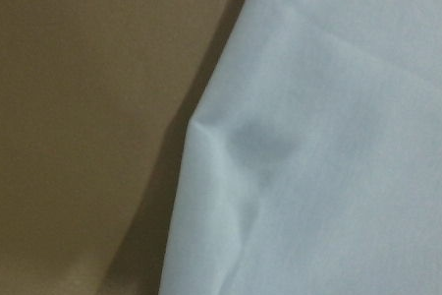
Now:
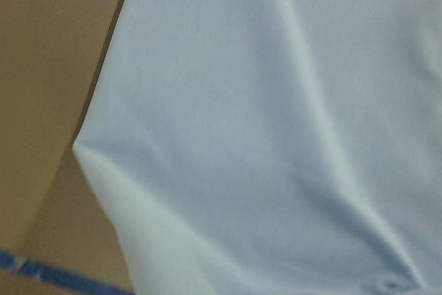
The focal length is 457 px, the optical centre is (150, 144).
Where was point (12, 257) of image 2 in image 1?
out of view
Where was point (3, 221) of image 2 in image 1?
out of view
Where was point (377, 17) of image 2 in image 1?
out of view
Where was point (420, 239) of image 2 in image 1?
out of view
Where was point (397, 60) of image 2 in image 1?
out of view
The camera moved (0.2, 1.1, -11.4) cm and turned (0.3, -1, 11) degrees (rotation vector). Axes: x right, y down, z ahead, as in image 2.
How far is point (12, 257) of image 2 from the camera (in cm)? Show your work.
Same point in image 1: out of view, so can't triangulate
Estimated depth ≈ 26.1 cm
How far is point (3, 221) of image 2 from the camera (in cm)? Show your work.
Same point in image 1: out of view, so can't triangulate
Estimated depth ≈ 25.8 cm
